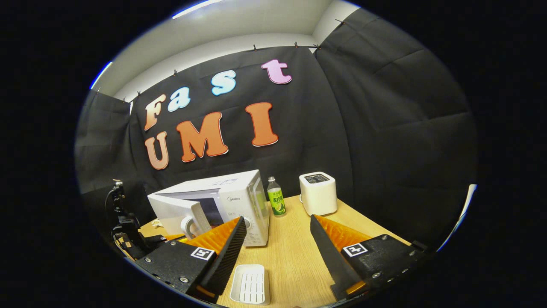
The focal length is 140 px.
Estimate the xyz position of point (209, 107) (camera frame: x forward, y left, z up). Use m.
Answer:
(0.755, 0.426, 0.369)

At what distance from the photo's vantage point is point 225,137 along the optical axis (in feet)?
2.530

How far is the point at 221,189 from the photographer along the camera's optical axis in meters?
0.314

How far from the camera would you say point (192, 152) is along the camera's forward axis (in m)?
0.763

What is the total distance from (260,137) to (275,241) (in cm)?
61.4

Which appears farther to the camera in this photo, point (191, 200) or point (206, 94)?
point (206, 94)

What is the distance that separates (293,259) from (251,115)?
80.7cm

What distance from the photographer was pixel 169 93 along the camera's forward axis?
69.3cm

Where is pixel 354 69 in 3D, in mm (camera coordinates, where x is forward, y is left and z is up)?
(558, -498, 620)

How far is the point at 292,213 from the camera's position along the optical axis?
21.70 inches

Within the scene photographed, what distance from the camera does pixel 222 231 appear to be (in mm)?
104

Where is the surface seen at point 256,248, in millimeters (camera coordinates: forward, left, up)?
(330, 57, -320)

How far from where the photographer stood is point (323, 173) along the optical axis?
56.9cm

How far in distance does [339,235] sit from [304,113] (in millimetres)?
805

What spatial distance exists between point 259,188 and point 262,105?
58.0 centimetres

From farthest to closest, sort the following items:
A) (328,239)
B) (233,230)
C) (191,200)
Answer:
(191,200), (233,230), (328,239)

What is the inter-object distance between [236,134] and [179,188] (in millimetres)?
494

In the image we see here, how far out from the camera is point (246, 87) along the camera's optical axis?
0.762 meters

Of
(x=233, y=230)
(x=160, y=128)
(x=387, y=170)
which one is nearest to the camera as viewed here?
(x=233, y=230)

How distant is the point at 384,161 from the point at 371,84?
1.608 feet

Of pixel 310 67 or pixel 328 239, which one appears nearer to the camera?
pixel 328 239

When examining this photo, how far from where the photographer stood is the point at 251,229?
1.021 ft

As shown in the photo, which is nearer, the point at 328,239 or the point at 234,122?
the point at 328,239
